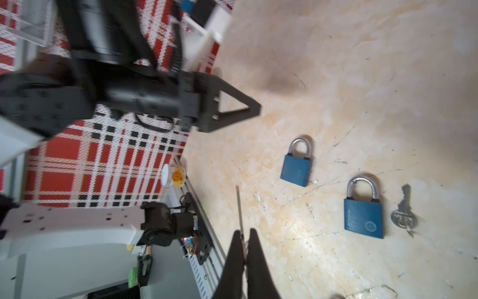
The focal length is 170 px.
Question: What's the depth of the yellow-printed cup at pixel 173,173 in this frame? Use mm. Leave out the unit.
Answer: 572

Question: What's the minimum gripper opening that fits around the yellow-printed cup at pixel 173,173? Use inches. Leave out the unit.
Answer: 3

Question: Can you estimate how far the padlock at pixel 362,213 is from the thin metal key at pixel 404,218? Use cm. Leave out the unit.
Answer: 4

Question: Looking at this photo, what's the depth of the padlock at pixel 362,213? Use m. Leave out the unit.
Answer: 0.19

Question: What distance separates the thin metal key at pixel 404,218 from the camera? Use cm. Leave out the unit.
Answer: 17

